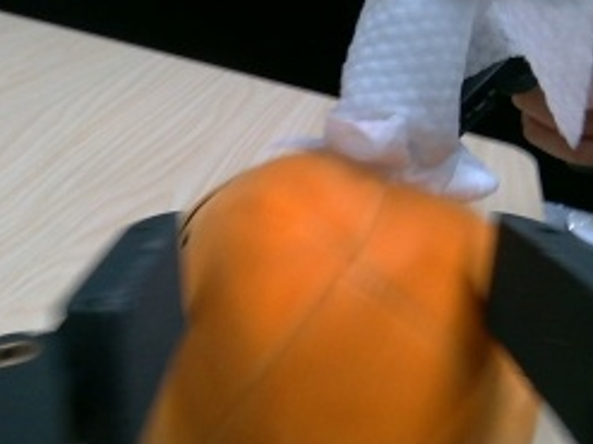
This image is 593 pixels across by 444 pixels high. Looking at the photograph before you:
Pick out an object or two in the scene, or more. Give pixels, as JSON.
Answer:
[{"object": "wipe", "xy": [464, 34]}]

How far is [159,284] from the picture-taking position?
0.079 metres

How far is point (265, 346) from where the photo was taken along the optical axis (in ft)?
0.279

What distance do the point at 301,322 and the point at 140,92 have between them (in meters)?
0.387

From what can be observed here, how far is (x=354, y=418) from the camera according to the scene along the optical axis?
0.083 m

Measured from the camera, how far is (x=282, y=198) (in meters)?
0.094

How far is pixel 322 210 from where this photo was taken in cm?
9.2

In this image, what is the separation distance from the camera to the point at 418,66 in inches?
4.33

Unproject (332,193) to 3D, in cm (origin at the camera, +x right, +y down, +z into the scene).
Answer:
(0.6, -0.5, 9.4)

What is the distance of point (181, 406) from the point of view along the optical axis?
90 mm

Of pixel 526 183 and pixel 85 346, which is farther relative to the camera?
pixel 526 183

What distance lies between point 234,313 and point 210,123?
333mm

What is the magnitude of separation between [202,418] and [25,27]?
539 millimetres

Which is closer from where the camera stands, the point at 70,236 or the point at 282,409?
the point at 282,409

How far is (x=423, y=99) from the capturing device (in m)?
0.112

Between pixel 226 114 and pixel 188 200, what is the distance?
12.7cm

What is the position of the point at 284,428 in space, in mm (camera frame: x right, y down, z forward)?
(-2, 33, 83)

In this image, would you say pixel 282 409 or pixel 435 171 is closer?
pixel 282 409
